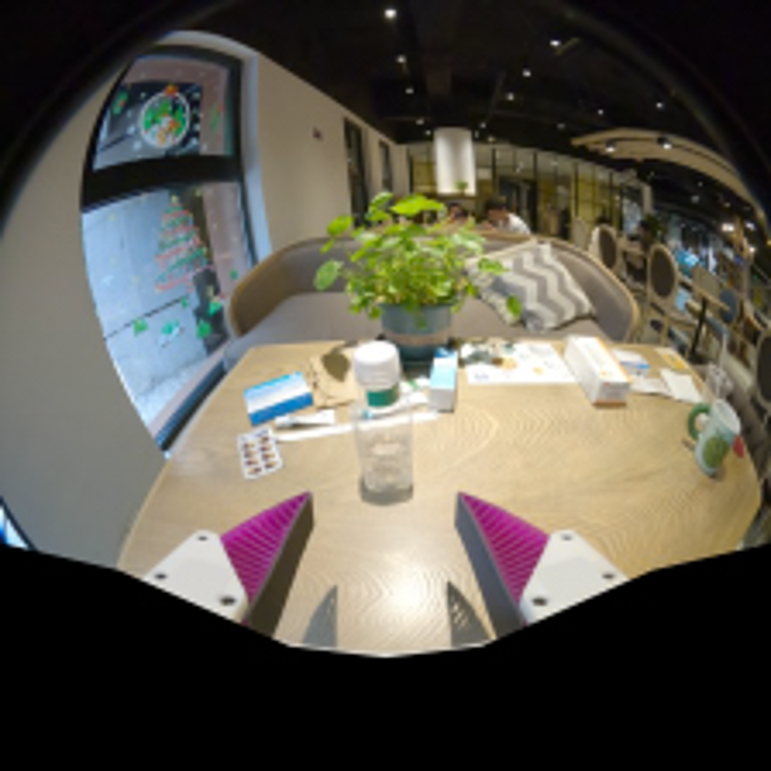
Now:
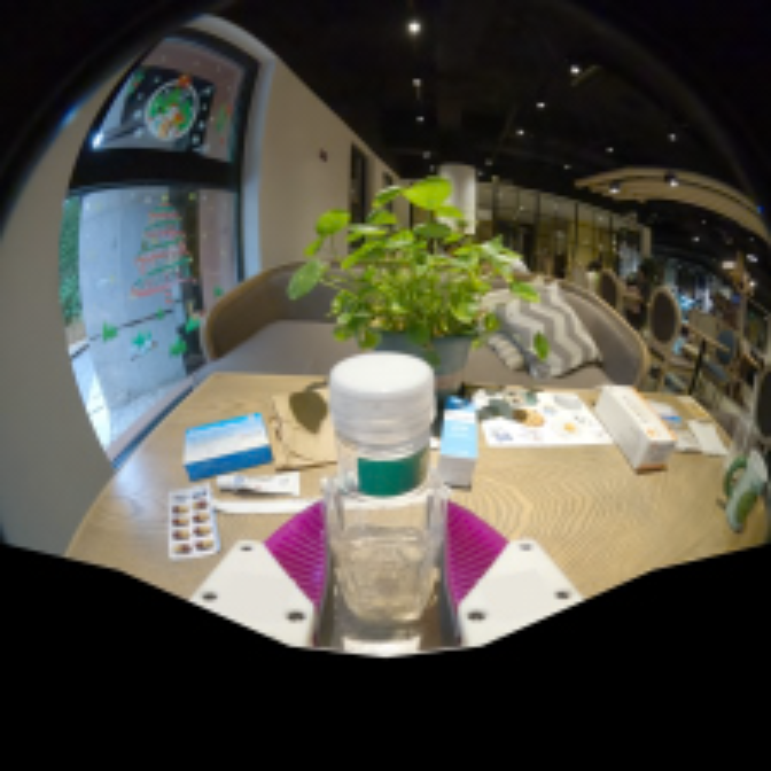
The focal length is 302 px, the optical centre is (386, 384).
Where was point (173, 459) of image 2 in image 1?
[235, 414]
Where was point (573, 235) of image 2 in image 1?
[574, 191]
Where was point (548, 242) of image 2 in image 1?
[551, 198]
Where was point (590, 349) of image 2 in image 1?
[583, 304]
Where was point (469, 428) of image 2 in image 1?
[451, 370]
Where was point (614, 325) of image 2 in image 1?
[605, 281]
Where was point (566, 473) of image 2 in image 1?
[529, 403]
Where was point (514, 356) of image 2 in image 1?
[511, 312]
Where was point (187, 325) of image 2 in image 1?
[209, 308]
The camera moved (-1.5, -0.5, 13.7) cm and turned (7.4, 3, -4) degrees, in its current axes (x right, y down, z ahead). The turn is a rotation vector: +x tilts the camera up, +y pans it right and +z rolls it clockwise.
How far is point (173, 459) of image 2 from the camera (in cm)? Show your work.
Same point in image 1: (235, 414)
Lens distortion: too large to triangulate
Estimated depth ~ 29.7 cm
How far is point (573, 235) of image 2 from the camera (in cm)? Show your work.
Same point in image 1: (574, 191)
Lens distortion: too large to triangulate
Estimated depth ~ 478.3 cm
